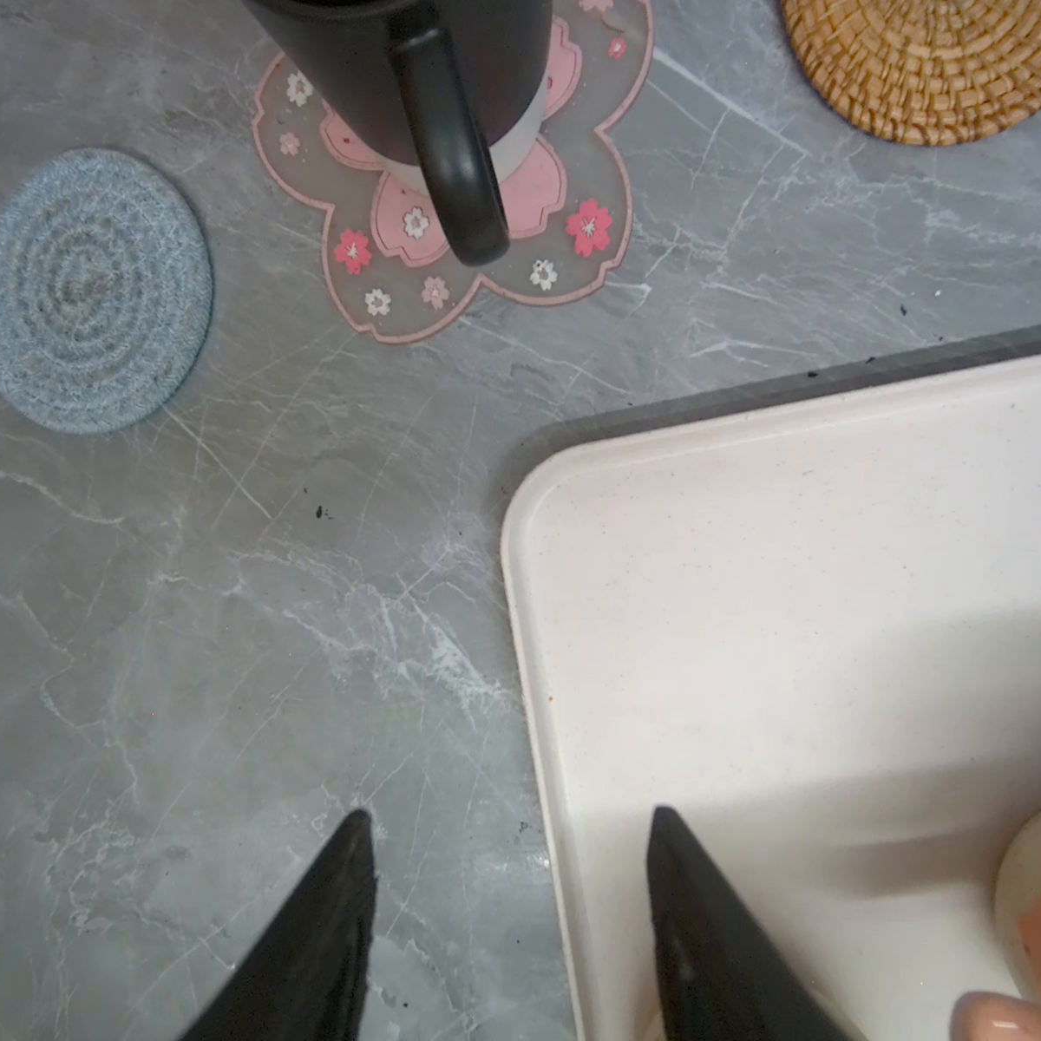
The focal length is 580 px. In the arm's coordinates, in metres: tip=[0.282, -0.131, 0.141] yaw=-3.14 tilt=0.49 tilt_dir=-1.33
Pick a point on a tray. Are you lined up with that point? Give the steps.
Tray: at (875, 616)
Going straight down, the gripper lands at: (545, 656)
Gap right in the image ≈ 0.117 m
Gap up in the image ≈ 0.017 m
Image right, in the arm's axes = (cos(yaw), sin(yaw)) = (cos(-3.14), sin(-3.14)) = (-1.000, -0.002)
Image up, in the arm's axes = (-sin(yaw), cos(yaw)) = (0.002, -1.000)
Move = gap right × image right + gap up × image up = 0.117 × (-1.000, -0.002) + 0.017 × (0.002, -1.000) = (-0.117, -0.017) m
Goal = tip + move = (0.282, -0.131) + (-0.117, -0.017) = (0.165, -0.148) m
Distance to move = √((-0.117)² + (-0.017)²) = 0.118 m
Lined up (within 0.02 m)? 0.118 ≥ 0.02, so no
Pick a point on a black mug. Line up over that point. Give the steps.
Black mug: at (424, 70)
Going straight down, the gripper lands at: (545, 656)
Gap right in the image ≈ -0.022 m
Gap up in the image ≈ 0.143 m
Image right, in the arm's axes = (cos(yaw), sin(yaw)) = (cos(-3.14), sin(-3.14)) = (-1.000, -0.002)
Image up, in the arm's axes = (-sin(yaw), cos(yaw)) = (0.002, -1.000)
Move = gap right × image right + gap up × image up = -0.022 × (-1.000, -0.002) + 0.143 × (0.002, -1.000) = (0.022, -0.143) m
Goal = tip + move = (0.282, -0.131) + (0.022, -0.143) = (0.304, -0.274) m
Distance to move = √(0.022² + (-0.143)²) = 0.145 m
Already lined up (within 0.02 m)? 0.145 ≥ 0.02, so no
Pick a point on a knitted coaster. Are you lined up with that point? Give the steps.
Knitted coaster: at (94, 276)
Going straight down, the gripper lands at: (545, 656)
Gap right in the image ≈ -0.183 m
Gap up in the image ≈ 0.141 m
Image right, in the arm's axes = (cos(yaw), sin(yaw)) = (cos(-3.14), sin(-3.14)) = (-1.000, -0.002)
Image up, in the arm's axes = (-sin(yaw), cos(yaw)) = (0.002, -1.000)
Move = gap right × image right + gap up × image up = -0.183 × (-1.000, -0.002) + 0.141 × (0.002, -1.000) = (0.183, -0.141) m
Goal = tip + move = (0.282, -0.131) + (0.183, -0.141) = (0.465, -0.272) m
Distance to move = √(0.183² + (-0.141)²) = 0.231 m
Lined up (within 0.02 m)? 0.231 ≥ 0.02, so no
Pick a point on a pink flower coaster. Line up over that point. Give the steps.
Pink flower coaster: at (402, 287)
Going straight down, the gripper lands at: (545, 656)
Gap right in the image ≈ -0.056 m
Gap up in the image ≈ 0.132 m
Image right, in the arm's axes = (cos(yaw), sin(yaw)) = (cos(-3.14), sin(-3.14)) = (-1.000, -0.002)
Image up, in the arm's axes = (-sin(yaw), cos(yaw)) = (0.002, -1.000)
Move = gap right × image right + gap up × image up = -0.056 × (-1.000, -0.002) + 0.132 × (0.002, -1.000) = (0.056, -0.132) m
Goal = tip + move = (0.282, -0.131) + (0.056, -0.132) = (0.338, -0.263) m
Distance to move = √(0.056² + (-0.132)²) = 0.143 m
Already lined up (within 0.02 m)? 0.143 ≥ 0.02, so no
